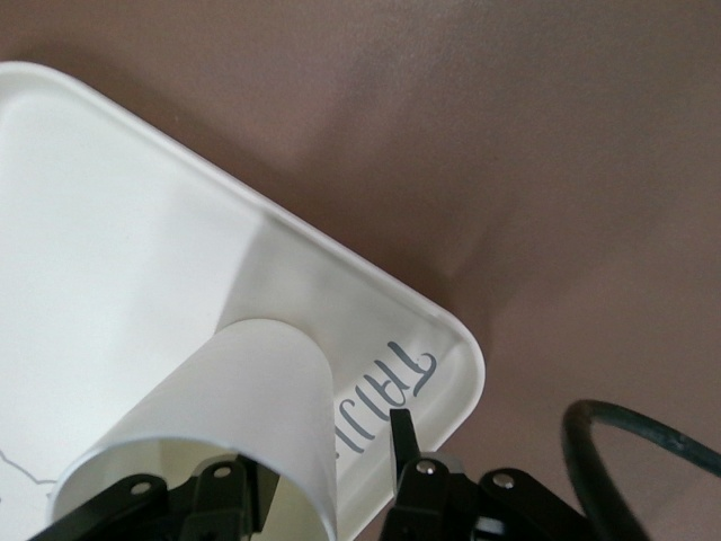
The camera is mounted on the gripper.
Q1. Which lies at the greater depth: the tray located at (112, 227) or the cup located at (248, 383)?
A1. tray

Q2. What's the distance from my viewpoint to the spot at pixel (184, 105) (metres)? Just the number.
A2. 0.159

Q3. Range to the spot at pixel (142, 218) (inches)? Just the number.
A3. 6.7

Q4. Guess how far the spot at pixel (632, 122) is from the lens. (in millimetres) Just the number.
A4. 154

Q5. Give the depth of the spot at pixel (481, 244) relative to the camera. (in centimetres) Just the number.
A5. 17.2

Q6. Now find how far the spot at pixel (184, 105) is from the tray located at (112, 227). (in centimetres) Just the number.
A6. 5.7

